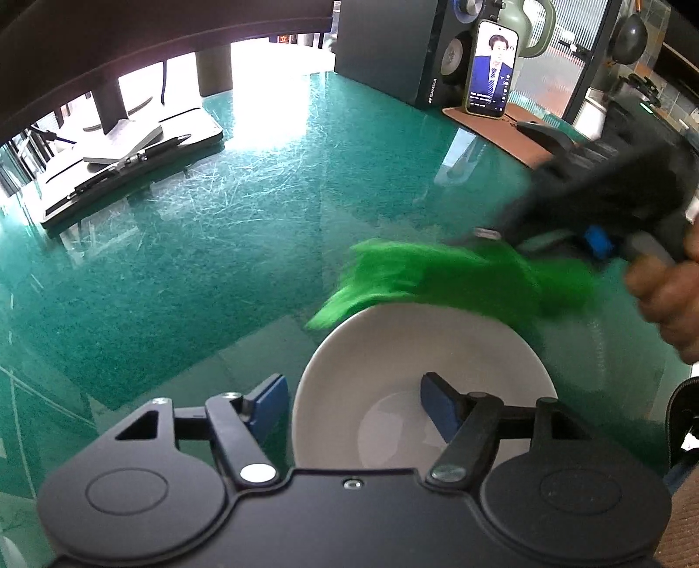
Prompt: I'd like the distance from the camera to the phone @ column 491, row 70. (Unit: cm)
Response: The phone @ column 491, row 70 lies at roughly 34.8cm from the camera.

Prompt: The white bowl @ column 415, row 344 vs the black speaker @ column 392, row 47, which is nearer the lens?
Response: Measured from the camera, the closer of the white bowl @ column 415, row 344 and the black speaker @ column 392, row 47 is the white bowl.

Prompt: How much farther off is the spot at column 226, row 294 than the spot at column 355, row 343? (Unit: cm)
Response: Measured from the camera, the spot at column 226, row 294 sits behind the spot at column 355, row 343 by 4.6cm.

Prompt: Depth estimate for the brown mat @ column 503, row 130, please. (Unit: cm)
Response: The distance between the lens and the brown mat @ column 503, row 130 is 38.5cm.

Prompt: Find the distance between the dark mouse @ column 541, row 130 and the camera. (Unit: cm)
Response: By my estimate, the dark mouse @ column 541, row 130 is 37.5cm from the camera.

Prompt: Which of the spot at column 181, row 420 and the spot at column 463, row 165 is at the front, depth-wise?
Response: From the camera's viewpoint, the closer of the spot at column 181, row 420 and the spot at column 463, row 165 is the spot at column 181, row 420.

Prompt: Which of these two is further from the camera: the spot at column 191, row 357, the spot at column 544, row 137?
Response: Of the spot at column 191, row 357 and the spot at column 544, row 137, the one farther from the camera is the spot at column 544, row 137.

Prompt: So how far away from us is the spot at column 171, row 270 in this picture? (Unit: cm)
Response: From the viewpoint of this photo, the spot at column 171, row 270 is 19.2cm away.

